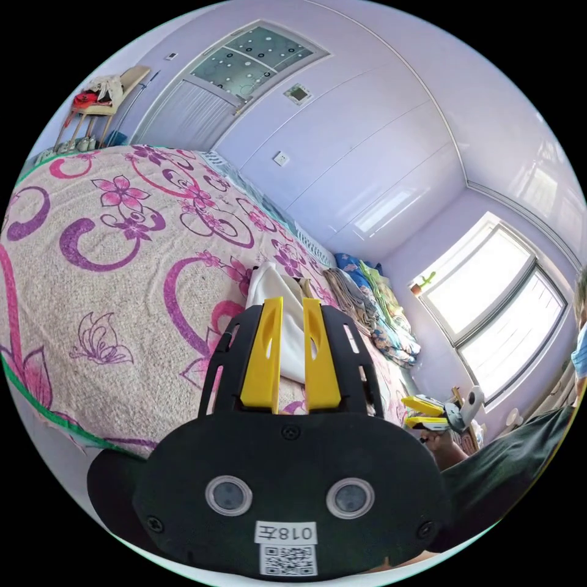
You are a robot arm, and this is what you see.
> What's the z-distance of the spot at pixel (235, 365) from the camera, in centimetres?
Approximately 7.3 centimetres.
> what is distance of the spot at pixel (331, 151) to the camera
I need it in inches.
Approximately 45.0 inches.
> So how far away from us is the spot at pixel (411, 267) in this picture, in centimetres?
Approximately 165.8 centimetres.
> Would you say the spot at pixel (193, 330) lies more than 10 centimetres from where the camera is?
Yes.
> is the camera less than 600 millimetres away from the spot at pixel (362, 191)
No.
